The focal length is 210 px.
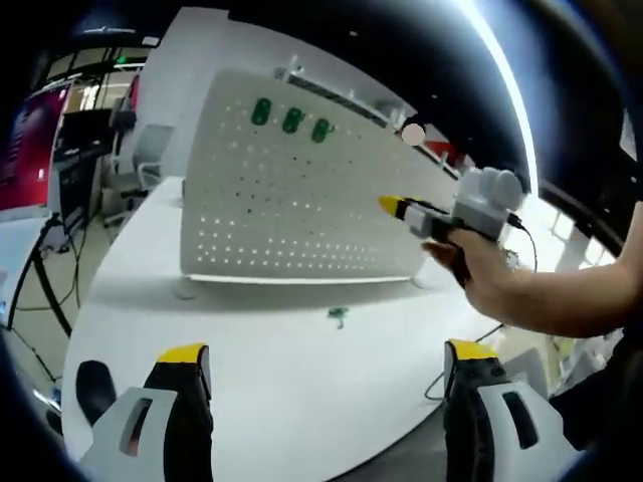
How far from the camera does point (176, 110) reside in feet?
5.363

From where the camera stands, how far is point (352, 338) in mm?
374

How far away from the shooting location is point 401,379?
0.309 m

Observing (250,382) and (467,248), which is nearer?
(467,248)

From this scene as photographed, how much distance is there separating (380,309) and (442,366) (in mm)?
206

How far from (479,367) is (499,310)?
149 mm

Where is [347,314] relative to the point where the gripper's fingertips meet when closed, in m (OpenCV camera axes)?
(0.050, 0.095, 0.310)

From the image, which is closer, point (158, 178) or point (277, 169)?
point (277, 169)

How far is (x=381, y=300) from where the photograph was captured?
1.723 feet

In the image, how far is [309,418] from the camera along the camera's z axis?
0.209 meters

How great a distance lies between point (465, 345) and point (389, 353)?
1.045 ft

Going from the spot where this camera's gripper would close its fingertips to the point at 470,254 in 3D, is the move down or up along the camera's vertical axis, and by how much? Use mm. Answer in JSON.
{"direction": "up", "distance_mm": 41}

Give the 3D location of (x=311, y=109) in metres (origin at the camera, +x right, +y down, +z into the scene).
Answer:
(-0.021, -0.219, 0.295)

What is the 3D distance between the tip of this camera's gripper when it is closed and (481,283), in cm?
17.4

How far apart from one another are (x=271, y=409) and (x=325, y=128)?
0.425 metres

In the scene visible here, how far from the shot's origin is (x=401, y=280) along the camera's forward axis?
2.210 feet

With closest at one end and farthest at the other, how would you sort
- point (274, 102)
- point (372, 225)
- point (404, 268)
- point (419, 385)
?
1. point (274, 102)
2. point (419, 385)
3. point (372, 225)
4. point (404, 268)

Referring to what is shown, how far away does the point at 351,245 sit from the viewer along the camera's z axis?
490 millimetres

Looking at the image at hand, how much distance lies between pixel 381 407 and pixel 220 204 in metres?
0.407

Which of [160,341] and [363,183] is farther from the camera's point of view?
[363,183]

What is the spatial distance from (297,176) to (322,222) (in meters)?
0.109

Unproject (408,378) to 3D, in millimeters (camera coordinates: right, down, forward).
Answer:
(152, 240, 313)

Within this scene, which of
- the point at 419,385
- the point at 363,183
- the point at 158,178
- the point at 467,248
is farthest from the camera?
the point at 158,178

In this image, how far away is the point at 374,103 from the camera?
273.3 centimetres

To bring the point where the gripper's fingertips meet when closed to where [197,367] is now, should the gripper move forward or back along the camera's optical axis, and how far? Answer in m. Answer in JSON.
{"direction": "back", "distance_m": 0.052}

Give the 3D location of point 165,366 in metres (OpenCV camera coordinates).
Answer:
(-0.071, 0.054, 0.064)

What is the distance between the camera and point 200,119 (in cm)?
23.0
